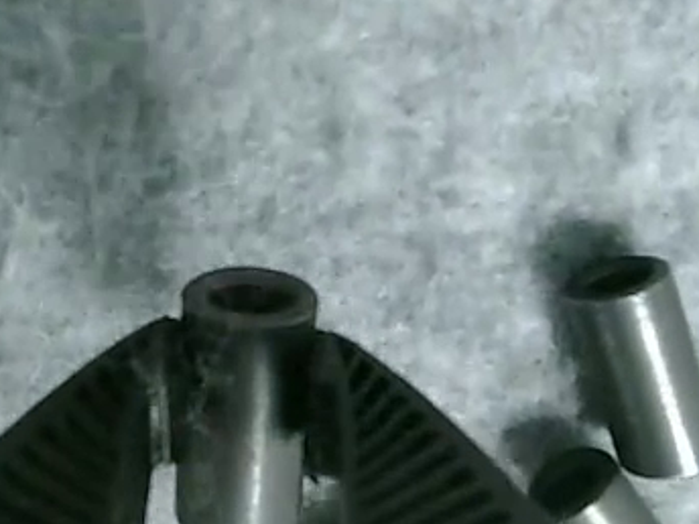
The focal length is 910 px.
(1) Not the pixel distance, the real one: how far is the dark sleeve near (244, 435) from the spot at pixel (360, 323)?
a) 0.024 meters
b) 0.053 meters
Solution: b
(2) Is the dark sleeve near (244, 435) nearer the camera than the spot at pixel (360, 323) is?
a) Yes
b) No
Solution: a
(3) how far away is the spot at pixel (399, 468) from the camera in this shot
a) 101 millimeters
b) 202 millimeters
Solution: a
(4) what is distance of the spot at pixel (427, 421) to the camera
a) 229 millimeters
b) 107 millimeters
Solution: b
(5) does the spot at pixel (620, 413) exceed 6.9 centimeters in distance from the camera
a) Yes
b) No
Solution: a
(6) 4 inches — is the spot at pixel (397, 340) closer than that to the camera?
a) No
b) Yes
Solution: a
